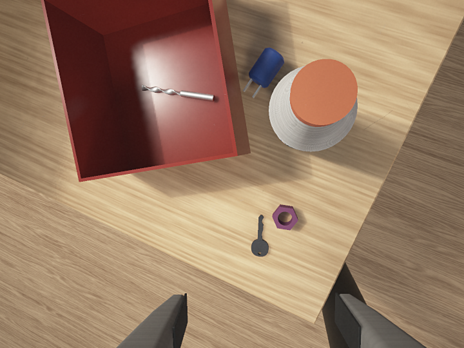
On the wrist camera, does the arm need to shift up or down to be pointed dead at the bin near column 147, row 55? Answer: up
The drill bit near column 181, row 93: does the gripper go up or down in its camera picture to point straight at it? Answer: up
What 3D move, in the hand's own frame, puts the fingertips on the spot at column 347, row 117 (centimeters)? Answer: right by 5.4, up by 9.3, forward by 4.0
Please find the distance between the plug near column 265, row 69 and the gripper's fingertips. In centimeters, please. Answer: 23.1
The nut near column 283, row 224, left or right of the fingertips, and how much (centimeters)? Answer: right by 4.2
